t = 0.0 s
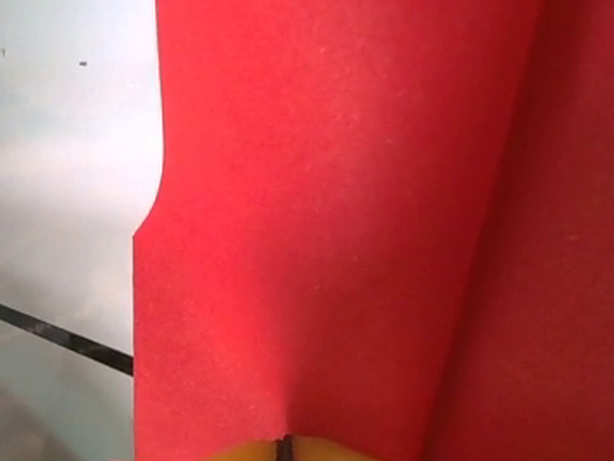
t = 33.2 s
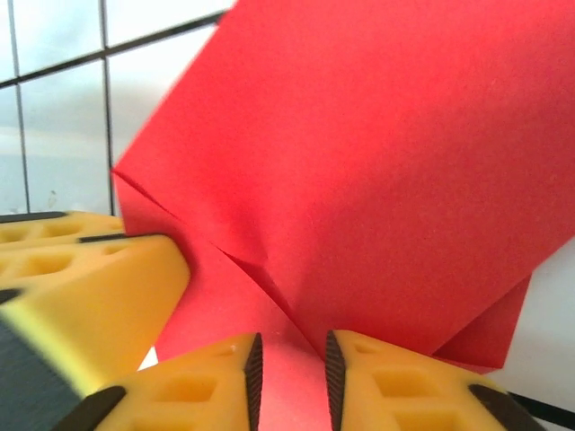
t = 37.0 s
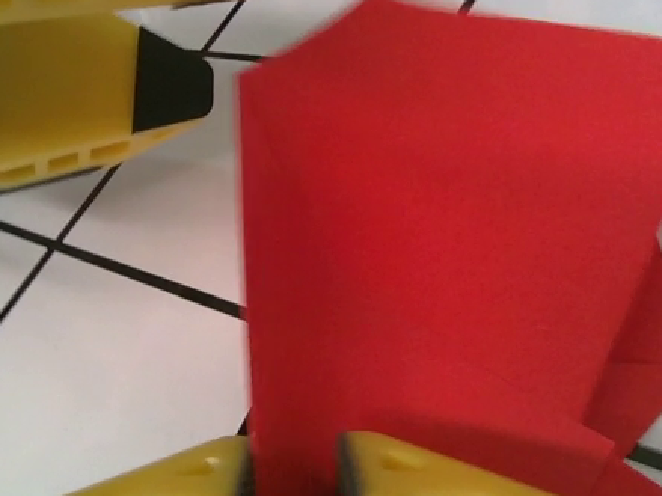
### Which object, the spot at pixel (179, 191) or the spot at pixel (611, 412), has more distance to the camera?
The spot at pixel (179, 191), it's more distant.

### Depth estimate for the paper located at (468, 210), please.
I'd say 0.155 m.

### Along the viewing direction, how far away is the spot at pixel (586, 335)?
Roughly 0.134 m from the viewpoint.

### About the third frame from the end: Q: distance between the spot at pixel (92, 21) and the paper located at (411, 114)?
Approximately 0.067 m.

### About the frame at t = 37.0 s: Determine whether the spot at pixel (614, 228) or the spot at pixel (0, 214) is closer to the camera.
The spot at pixel (614, 228) is closest.

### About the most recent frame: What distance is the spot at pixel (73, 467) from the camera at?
The spot at pixel (73, 467) sits about 0.151 m away.

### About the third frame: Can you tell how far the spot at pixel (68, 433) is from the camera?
Approximately 0.157 m.

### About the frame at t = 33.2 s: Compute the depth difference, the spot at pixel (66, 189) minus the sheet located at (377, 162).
0.108 m farther.

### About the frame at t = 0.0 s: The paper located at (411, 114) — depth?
Roughly 0.071 m.

